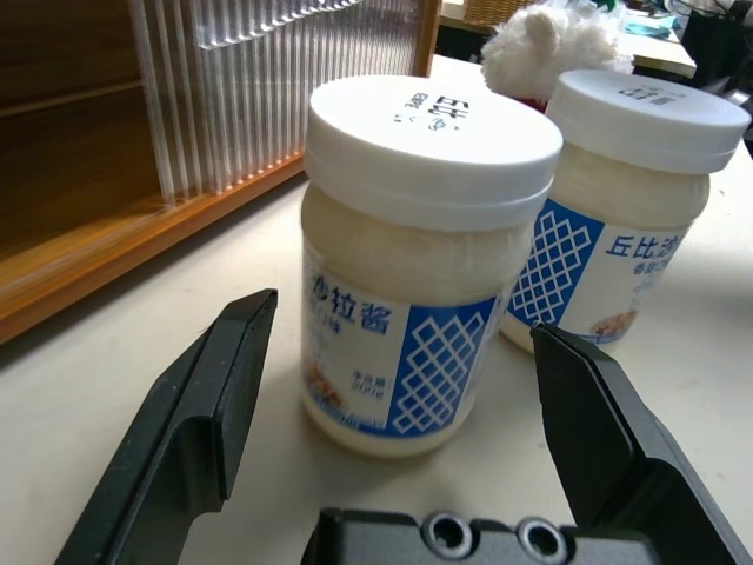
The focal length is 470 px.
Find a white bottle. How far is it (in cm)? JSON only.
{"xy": [430, 173], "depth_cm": 8.7}
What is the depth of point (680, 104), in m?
0.14
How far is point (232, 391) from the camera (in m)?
0.07
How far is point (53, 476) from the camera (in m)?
0.13
